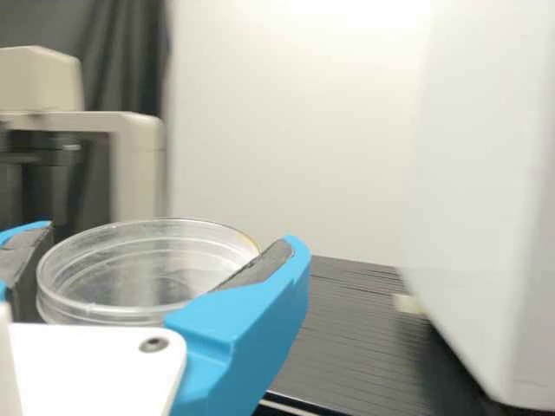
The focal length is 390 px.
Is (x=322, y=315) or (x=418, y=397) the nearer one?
(x=418, y=397)

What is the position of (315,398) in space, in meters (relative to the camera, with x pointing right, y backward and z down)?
(0.031, -0.317, 0.154)

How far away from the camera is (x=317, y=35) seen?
3.651 ft

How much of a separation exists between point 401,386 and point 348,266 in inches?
17.39

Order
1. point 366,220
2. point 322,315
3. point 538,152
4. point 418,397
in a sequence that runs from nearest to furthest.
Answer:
point 538,152 → point 418,397 → point 322,315 → point 366,220

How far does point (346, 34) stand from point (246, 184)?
51.8 centimetres

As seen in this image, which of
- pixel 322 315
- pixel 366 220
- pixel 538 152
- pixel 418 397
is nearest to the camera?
pixel 538 152

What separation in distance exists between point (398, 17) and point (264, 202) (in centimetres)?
63.3

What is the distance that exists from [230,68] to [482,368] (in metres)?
1.114

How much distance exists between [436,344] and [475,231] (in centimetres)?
18.9

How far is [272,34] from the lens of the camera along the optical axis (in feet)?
3.780

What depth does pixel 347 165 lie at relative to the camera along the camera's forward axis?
1128 mm

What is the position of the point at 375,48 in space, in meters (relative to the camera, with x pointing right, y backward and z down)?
(0.266, -1.069, -0.432)

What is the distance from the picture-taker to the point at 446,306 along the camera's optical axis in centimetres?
36.7

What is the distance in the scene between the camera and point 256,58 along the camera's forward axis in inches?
46.31

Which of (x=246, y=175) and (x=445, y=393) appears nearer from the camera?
(x=445, y=393)

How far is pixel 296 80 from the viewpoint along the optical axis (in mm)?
1148

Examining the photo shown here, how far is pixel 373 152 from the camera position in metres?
1.101

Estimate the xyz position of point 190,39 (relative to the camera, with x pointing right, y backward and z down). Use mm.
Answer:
(-273, -1235, -529)

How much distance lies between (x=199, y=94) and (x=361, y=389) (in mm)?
1095

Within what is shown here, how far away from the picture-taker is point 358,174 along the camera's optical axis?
1.121 m

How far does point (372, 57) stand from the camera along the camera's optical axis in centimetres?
107.3

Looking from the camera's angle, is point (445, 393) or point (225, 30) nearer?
point (445, 393)
